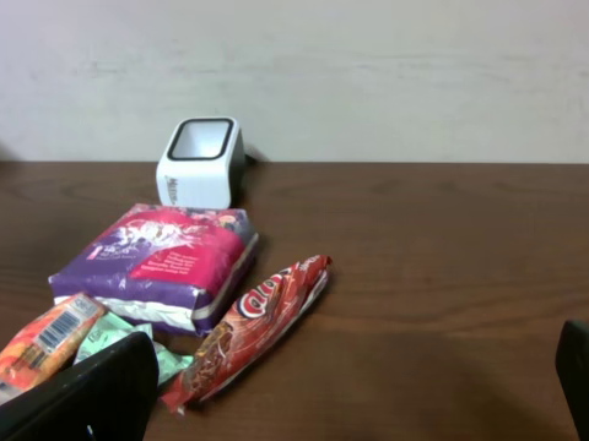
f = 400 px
For the fingers to line up with the green packet, the hand should shift 17 cm to the left.
From the fingertips, the distance to the snack wrapper at (34, 355) comes to 27 cm.
In the pointing direction, the distance still to close between the jaws and the red wrapper at (263, 312) is 17 cm.
Along the camera's viewing axis, the green packet is 28 cm out.
The side-to-side move that centers the gripper on the red wrapper at (263, 312) is 6 cm to the left.
